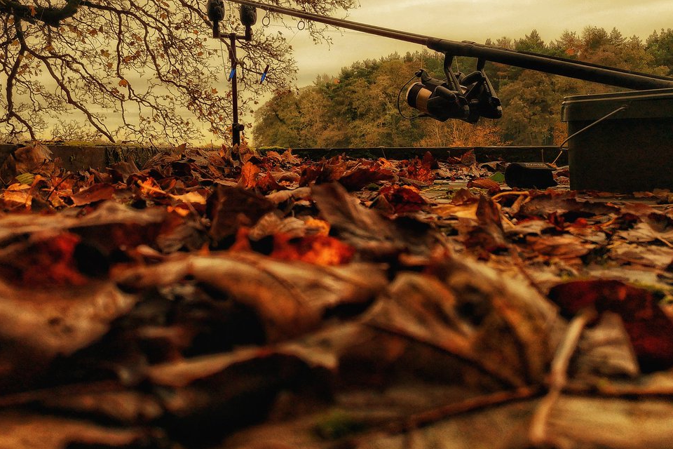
[request] Say which is more distant from the camera: the thin twig at x=441, y=415 or the red leaf at x=633, y=316.
[reply] red leaf
[request] Quick check: how far is the red leaf at x=633, y=316 from the twig on ground at x=557, y=375? (Unit: meters) A rough figure will do. Leave out the unit.
[reply] 0.05
[request] Is the fishing rod at x=454, y=83 more in the foreground than the curled dry leaf at x=270, y=285? Answer yes or no.
[reply] no
[request] Who's farther from the camera here, the fishing reel at x=455, y=95 or the twig on ground at x=557, y=375?
[reply] fishing reel
[request] how far away is point x=392, y=339 from the camera in this shot
(Unit: meters) A rough figure will do. Leave out the unit.
[reply] 0.17
[request] depth of point x=29, y=377
(Unit: meters) A rough figure will do. Leave out the unit.
[reply] 0.17
